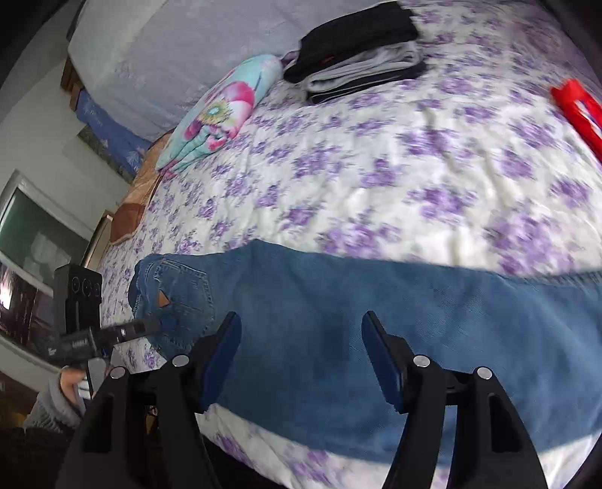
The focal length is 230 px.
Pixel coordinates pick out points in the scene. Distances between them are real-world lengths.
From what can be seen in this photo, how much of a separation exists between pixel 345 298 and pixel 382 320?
0.108 feet

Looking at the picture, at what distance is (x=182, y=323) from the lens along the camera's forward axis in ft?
0.833

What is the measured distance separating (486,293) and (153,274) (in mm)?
385

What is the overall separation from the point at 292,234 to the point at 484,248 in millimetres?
195

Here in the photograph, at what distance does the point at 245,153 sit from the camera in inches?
17.28

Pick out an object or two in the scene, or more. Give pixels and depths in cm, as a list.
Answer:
- bed (376, 181): 22.5 cm

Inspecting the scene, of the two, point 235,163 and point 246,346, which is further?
point 235,163

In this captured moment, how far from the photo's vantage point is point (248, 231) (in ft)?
1.007

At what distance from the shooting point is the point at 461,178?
0.175 meters

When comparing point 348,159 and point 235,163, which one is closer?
point 348,159

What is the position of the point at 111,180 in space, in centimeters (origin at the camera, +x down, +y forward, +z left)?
(-59.3, 128.0, 150.2)

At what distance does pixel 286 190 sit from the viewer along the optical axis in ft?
1.006

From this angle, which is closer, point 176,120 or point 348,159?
point 348,159

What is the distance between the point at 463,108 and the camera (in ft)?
0.666

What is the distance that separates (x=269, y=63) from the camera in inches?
22.15

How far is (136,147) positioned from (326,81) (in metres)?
1.380

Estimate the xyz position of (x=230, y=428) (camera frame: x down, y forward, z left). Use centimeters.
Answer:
(17.2, 17.5, 7.2)

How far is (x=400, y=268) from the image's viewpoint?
0.161 m
